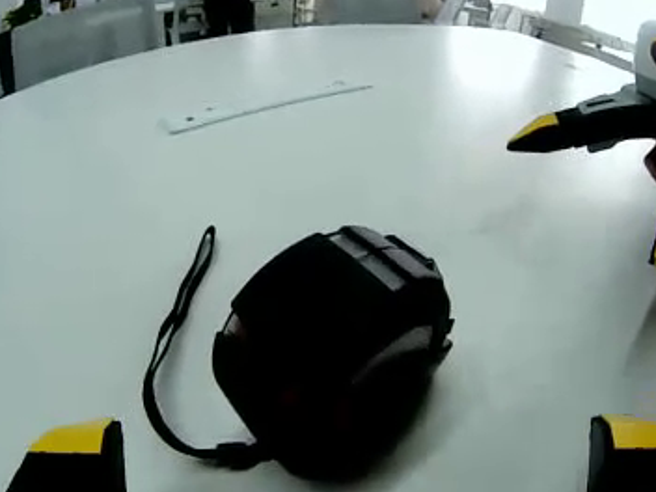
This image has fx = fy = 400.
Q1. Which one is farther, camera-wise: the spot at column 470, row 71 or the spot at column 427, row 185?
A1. The spot at column 470, row 71

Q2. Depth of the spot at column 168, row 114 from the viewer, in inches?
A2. Around 17.6 inches

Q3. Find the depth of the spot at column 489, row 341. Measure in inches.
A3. Around 7.6 inches

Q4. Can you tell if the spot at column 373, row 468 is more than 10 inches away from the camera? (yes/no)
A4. No

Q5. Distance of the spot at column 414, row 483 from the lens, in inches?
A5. Around 5.4 inches

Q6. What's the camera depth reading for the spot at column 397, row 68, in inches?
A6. Around 25.6 inches

